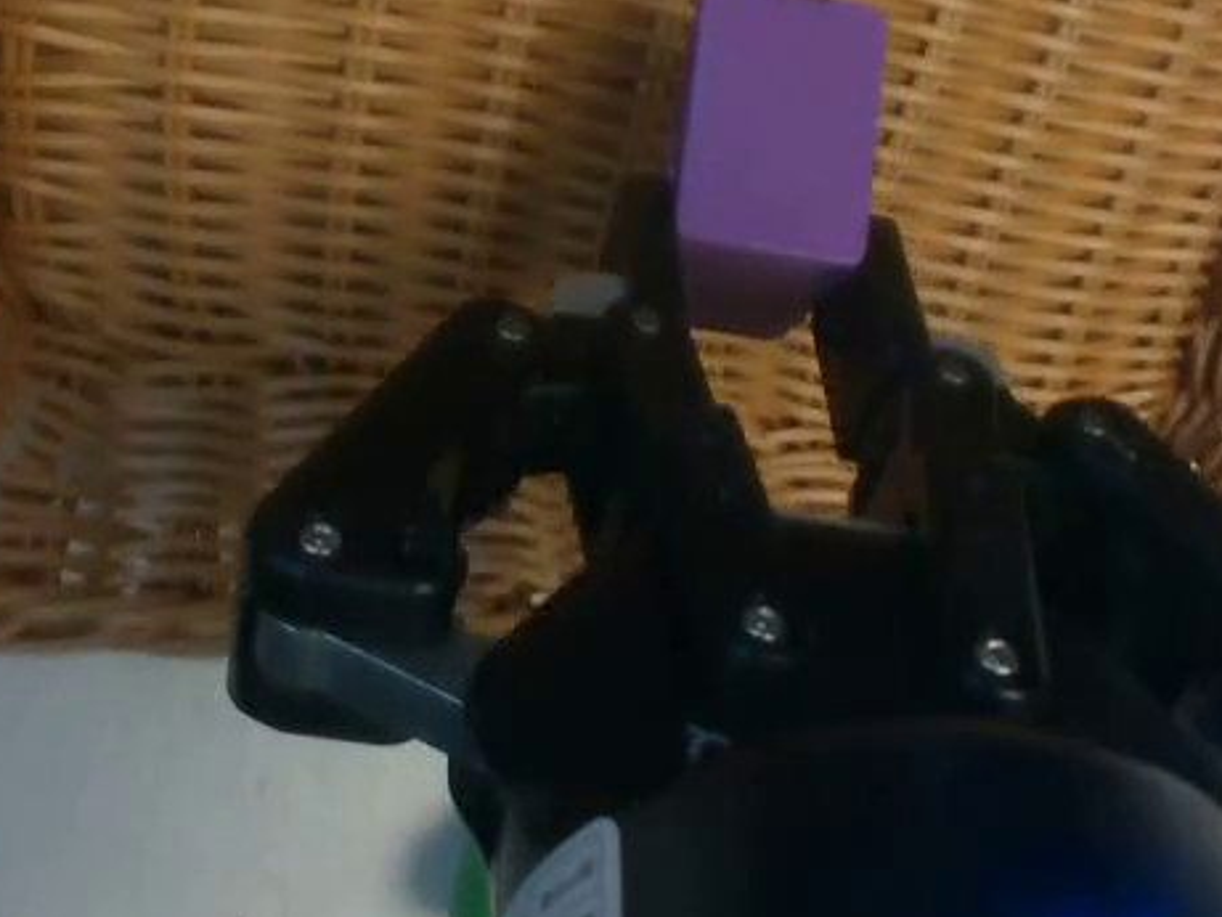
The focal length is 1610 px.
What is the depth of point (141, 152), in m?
0.265
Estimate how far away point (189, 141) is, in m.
0.265
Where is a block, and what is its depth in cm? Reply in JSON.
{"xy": [785, 64], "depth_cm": 22.0}
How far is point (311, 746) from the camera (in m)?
0.355
